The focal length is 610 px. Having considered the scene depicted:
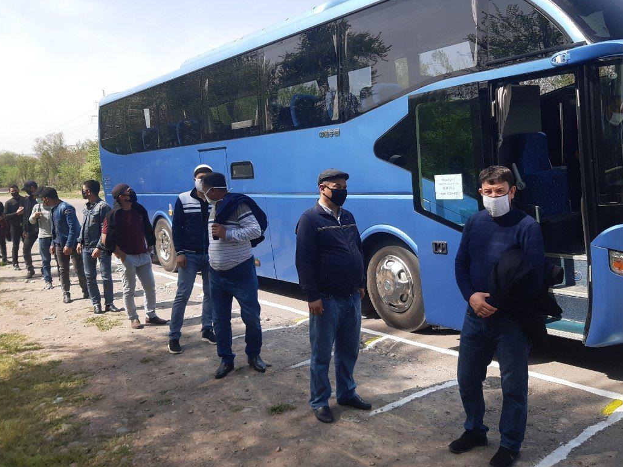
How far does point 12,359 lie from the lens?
23.1 feet

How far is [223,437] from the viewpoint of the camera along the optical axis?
4.47 m

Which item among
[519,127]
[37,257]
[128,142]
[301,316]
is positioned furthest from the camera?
[37,257]

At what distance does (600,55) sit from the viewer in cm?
455

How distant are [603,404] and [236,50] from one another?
717 centimetres

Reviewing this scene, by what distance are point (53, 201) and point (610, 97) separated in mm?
8245

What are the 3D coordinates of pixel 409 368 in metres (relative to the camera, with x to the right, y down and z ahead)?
(0.92, 1.25, 5.71)

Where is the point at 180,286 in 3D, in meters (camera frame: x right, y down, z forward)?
(-1.43, 0.57, 6.81)

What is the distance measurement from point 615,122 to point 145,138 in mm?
9587

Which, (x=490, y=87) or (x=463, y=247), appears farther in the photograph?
(x=490, y=87)

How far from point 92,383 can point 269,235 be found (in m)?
3.75

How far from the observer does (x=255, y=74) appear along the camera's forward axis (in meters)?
8.97

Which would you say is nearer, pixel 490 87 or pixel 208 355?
pixel 490 87

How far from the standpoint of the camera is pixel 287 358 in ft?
20.5

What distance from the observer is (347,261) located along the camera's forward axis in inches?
181

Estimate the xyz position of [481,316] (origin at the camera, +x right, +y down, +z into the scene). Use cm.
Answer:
(101, 49, 362)

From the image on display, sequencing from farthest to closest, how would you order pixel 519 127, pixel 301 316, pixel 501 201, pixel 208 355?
pixel 301 316 → pixel 208 355 → pixel 519 127 → pixel 501 201

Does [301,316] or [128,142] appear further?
[128,142]

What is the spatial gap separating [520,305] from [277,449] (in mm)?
1903

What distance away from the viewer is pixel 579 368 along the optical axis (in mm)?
5405

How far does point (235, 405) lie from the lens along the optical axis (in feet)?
16.7

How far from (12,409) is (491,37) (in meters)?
5.34

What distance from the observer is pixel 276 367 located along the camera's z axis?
598 centimetres
